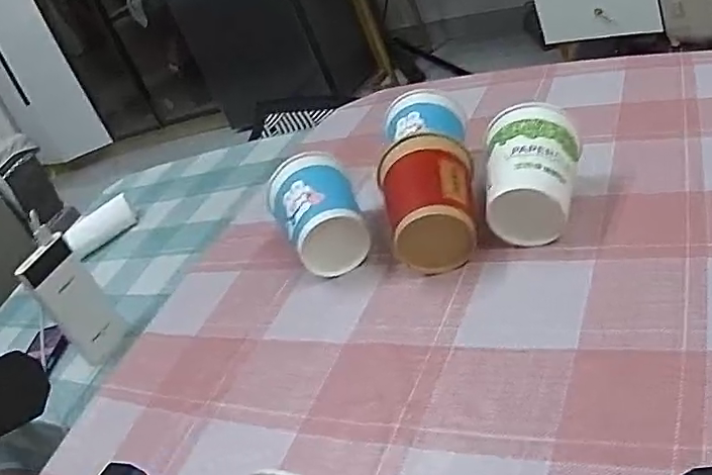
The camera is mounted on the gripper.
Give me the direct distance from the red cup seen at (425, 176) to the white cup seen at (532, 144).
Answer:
~3.0 inches
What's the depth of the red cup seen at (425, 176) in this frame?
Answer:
~16.6 inches
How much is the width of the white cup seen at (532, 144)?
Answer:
~2.4 inches
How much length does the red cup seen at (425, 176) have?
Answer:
~4.1 inches
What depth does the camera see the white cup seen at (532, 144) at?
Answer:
~16.0 inches
